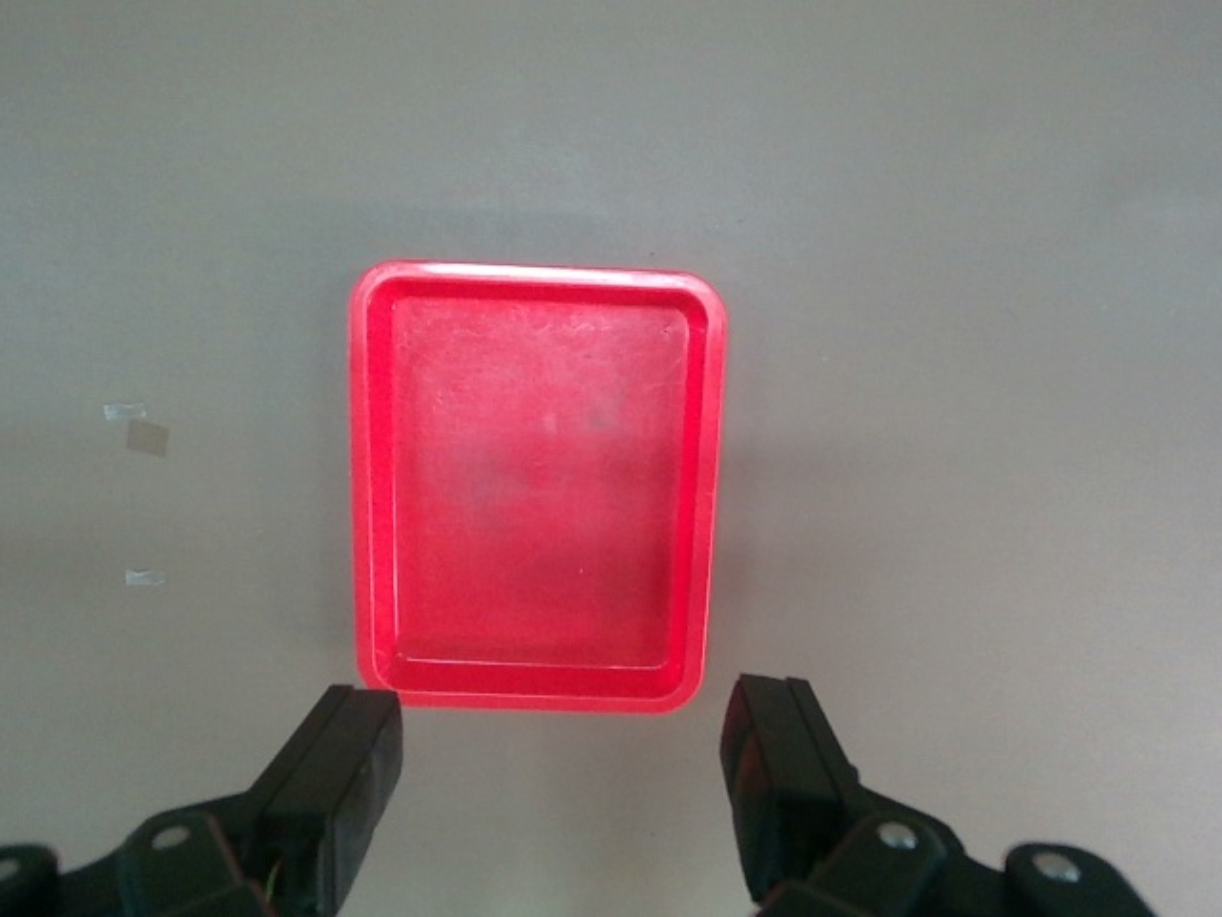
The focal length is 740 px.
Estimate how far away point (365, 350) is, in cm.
51.9
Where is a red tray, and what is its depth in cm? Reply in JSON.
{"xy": [537, 405], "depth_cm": 55.4}
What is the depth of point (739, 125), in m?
0.521
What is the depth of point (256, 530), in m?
0.571
